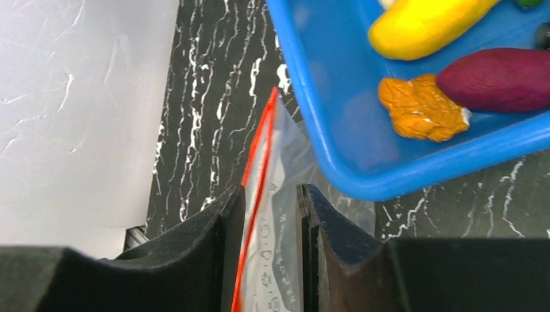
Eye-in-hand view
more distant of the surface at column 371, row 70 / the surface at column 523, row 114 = The surface at column 371, row 70
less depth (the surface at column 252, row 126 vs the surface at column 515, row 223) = The surface at column 515, row 223
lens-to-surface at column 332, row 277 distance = 7.4 cm
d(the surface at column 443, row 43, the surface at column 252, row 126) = 26.6 cm
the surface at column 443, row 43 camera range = 29.1 cm
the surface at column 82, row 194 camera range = 60.5 cm
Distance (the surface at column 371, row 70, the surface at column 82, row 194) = 52.6 cm
